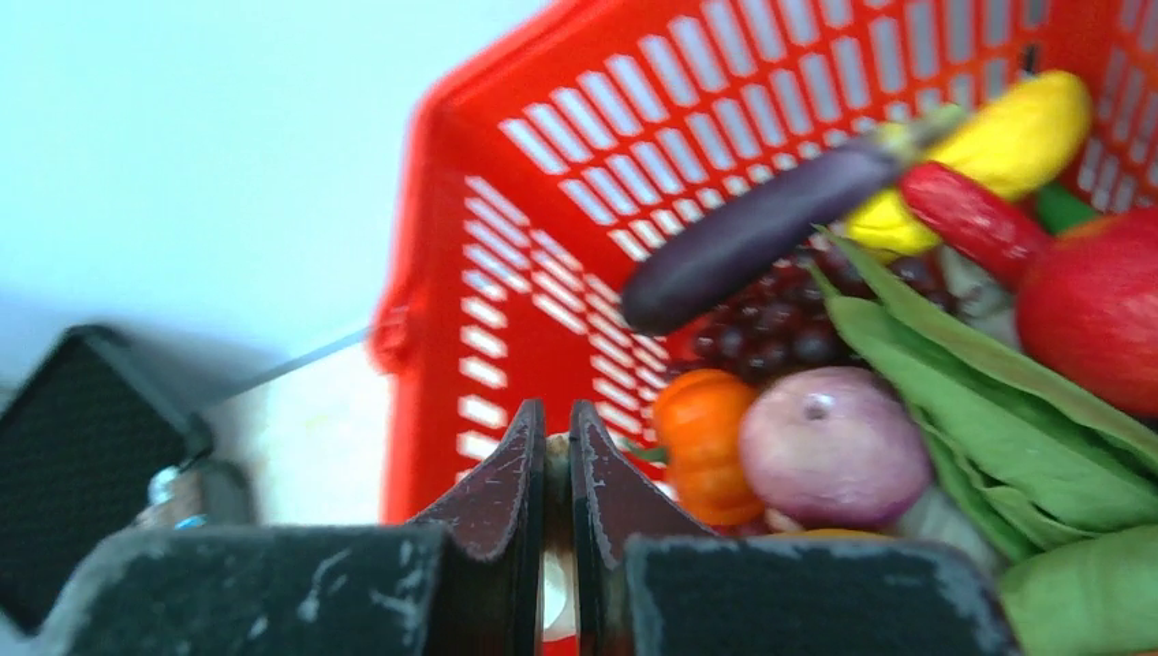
width across the eggplant @ (721,253)	3.7 centimetres
est. length of the eggplant @ (721,253)	19.8 centimetres
direct distance the eggplant @ (721,253)–the basket @ (641,105)	9.1 centimetres
